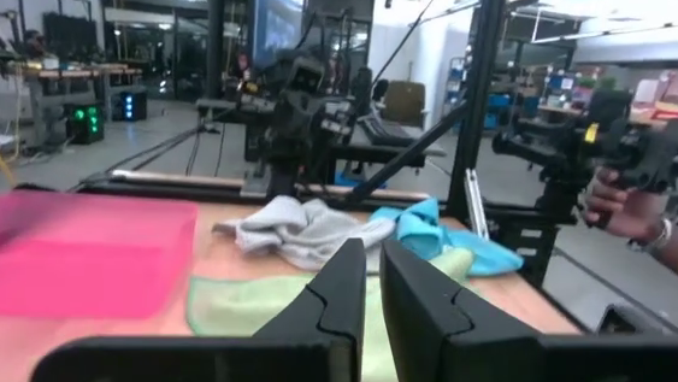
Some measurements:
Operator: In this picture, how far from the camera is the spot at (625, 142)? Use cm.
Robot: 63.5 cm or so.
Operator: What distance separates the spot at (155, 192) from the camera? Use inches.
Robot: Looks like 28.9 in.
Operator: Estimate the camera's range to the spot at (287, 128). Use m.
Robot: 0.567 m.
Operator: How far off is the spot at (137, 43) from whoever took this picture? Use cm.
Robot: I'd estimate 464.3 cm.
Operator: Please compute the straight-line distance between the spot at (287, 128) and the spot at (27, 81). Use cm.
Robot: I get 422.7 cm.
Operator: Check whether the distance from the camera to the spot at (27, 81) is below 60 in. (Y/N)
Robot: N
